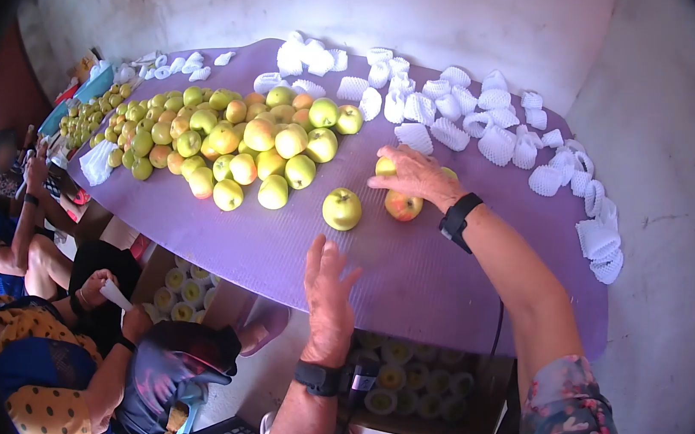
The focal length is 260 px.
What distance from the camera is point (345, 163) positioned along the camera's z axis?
20.46 inches

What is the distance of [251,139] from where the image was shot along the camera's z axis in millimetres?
446

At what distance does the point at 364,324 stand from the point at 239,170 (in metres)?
0.340

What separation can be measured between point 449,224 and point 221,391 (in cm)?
84.9

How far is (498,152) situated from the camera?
0.495 meters

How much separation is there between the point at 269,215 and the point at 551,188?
58.9 centimetres

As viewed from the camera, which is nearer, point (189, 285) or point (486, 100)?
point (486, 100)

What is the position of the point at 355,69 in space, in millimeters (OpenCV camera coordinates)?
(22, -465, 734)

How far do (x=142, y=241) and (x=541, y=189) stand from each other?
1385 millimetres

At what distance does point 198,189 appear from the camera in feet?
1.508

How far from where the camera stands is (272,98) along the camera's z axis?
56.9 cm

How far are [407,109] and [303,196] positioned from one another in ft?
1.014

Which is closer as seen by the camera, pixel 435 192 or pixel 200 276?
pixel 435 192

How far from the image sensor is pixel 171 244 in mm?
439

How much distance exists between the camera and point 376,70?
0.653 meters

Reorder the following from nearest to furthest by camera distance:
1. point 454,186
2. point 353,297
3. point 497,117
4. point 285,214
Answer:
point 454,186
point 353,297
point 285,214
point 497,117

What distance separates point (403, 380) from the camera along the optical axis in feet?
1.863

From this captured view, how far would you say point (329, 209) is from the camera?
41.5 cm

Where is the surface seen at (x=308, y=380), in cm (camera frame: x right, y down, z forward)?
(-4.4, 17.5, 24.1)

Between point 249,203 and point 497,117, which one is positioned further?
point 497,117

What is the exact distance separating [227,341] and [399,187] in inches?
19.76

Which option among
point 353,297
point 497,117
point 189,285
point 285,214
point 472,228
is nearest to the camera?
point 472,228

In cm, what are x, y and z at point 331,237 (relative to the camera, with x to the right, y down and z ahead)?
(-2.7, 3.4, 43.7)
